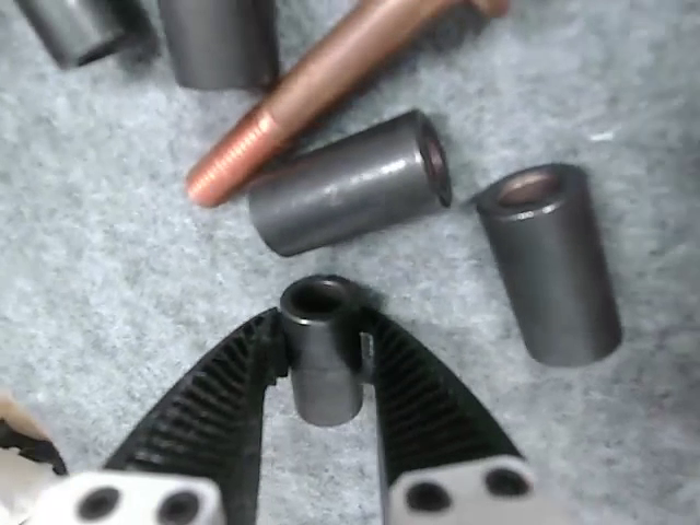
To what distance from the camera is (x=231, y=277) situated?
12.2 centimetres

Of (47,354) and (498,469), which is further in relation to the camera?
(47,354)

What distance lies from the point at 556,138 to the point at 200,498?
0.080 metres

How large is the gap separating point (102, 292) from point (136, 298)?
0.035ft

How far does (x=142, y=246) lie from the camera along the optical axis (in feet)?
0.408

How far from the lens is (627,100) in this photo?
0.078 m

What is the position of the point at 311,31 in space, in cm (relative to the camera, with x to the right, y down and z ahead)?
(-0.5, -3.9, 8.6)

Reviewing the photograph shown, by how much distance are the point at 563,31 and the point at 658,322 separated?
59 millimetres

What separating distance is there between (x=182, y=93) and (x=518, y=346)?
8.9 cm

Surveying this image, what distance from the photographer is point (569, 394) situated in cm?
11.4

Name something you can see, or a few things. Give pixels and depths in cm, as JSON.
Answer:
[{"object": "grey mat", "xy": [132, 286], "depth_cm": 13.3}, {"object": "held sleeve", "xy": [324, 376], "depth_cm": 11.1}, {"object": "copper bolt", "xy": [328, 94], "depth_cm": 8.2}]

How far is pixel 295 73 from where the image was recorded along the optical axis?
0.083 meters

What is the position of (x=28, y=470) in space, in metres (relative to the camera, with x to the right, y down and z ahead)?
(-0.122, 0.084, 0.193)

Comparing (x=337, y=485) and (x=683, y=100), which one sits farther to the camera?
(x=337, y=485)

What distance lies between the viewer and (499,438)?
0.278ft

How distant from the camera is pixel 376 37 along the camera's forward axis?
0.243 ft

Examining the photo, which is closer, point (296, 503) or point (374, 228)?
point (374, 228)

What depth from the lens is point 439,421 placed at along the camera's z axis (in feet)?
0.295
